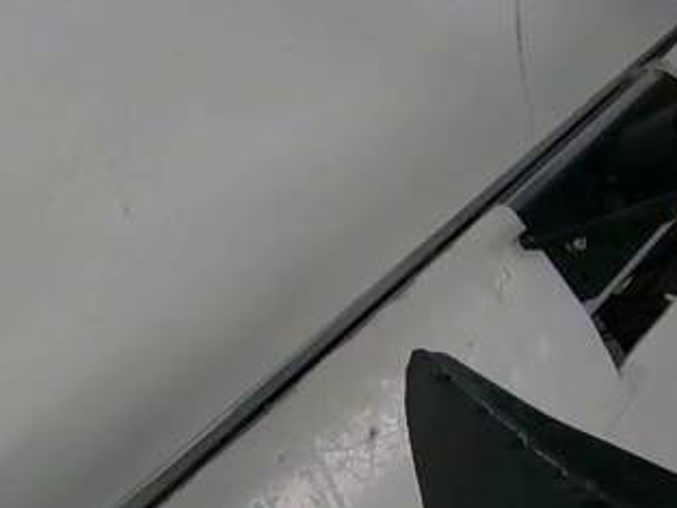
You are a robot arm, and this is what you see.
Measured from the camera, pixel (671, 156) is 53 centimetres away.
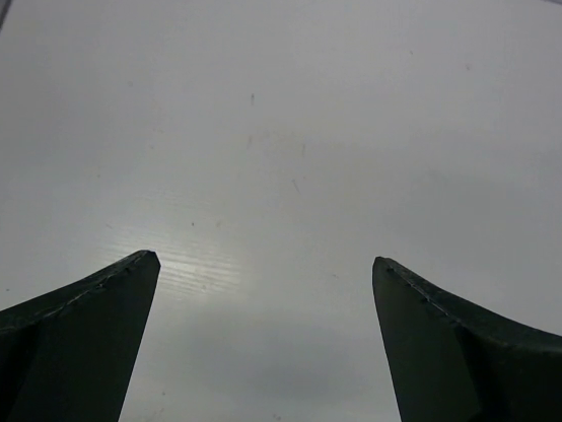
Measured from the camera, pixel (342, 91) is 50 centimetres away.
